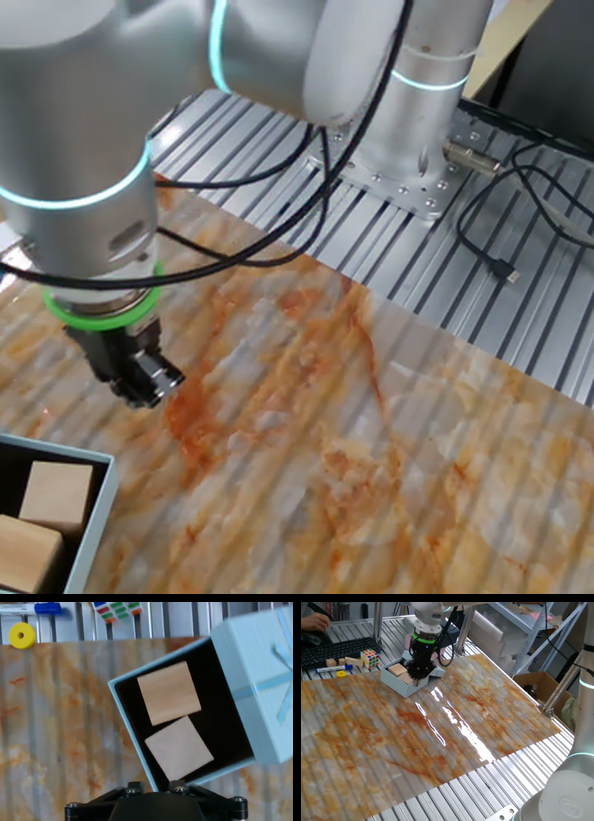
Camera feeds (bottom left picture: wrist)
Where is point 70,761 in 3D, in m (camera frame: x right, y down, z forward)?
(-0.106, 0.069, 0.389)

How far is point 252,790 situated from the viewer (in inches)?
14.26

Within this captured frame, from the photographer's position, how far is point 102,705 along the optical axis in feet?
1.263

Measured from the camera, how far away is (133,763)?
380 mm

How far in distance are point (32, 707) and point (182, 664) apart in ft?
0.729

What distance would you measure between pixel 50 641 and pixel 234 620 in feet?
0.827

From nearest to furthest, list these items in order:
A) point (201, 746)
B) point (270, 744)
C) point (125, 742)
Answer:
point (270, 744), point (201, 746), point (125, 742)

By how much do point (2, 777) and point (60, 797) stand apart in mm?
89

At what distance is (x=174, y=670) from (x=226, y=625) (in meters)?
0.073

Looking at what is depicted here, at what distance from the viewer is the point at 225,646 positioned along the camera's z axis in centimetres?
28.4

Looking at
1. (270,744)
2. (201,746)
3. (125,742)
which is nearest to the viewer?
(270,744)

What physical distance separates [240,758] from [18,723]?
302mm

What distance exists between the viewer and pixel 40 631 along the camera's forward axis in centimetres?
39.6

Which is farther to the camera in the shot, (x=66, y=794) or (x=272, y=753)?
(x=66, y=794)

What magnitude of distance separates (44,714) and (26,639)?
0.347 feet

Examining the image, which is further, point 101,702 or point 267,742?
point 101,702

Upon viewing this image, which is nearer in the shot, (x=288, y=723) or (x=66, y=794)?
(x=288, y=723)

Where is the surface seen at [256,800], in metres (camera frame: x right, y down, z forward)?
(0.147, 0.118, 0.362)

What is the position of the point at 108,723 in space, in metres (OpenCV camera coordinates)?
(-0.053, 0.017, 0.384)

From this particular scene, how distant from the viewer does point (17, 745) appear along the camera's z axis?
15.64 inches

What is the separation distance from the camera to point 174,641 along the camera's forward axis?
0.375 m

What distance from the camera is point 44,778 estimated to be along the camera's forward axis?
1.288 ft

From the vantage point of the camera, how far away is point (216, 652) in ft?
0.979
